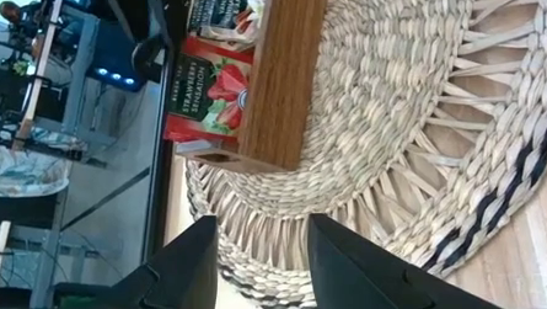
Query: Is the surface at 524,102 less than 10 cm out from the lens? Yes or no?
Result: no
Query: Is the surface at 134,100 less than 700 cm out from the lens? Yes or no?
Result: yes
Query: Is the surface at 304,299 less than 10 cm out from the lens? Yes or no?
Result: no
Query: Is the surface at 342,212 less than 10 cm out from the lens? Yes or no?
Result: no
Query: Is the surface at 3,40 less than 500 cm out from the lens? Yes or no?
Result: yes
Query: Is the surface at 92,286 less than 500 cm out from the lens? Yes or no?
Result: yes
